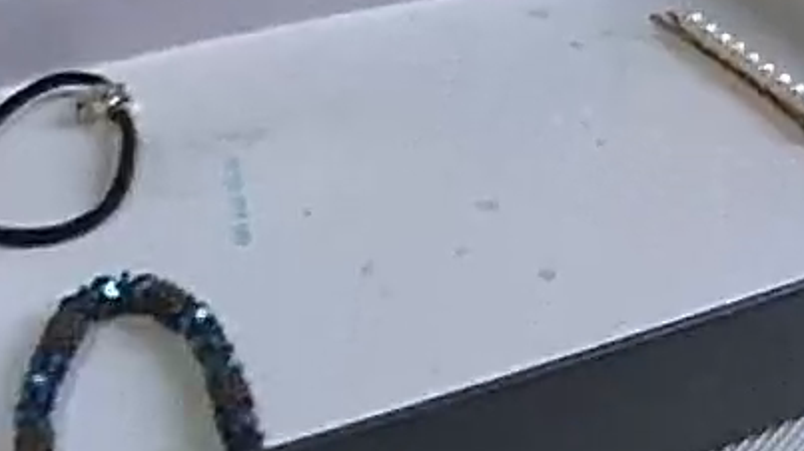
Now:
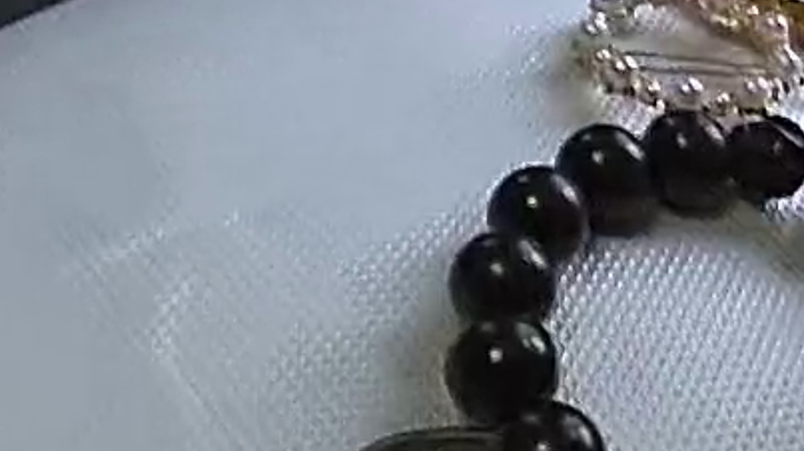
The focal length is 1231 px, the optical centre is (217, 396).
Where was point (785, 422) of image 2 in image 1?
out of view
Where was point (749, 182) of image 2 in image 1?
out of view
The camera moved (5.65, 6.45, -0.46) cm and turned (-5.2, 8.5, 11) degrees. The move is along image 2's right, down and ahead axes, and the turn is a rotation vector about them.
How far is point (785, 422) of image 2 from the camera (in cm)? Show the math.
In image 1: out of view, so can't triangulate
Depth: about 15.3 cm
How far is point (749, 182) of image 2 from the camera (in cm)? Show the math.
In image 1: out of view, so can't triangulate
Depth: about 17.3 cm
